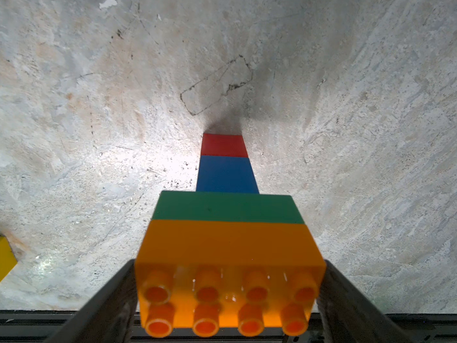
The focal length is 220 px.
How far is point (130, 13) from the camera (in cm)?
14.2
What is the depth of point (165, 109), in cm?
16.6
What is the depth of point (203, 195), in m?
0.097
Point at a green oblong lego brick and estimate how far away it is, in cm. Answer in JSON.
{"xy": [179, 205], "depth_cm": 9.2}
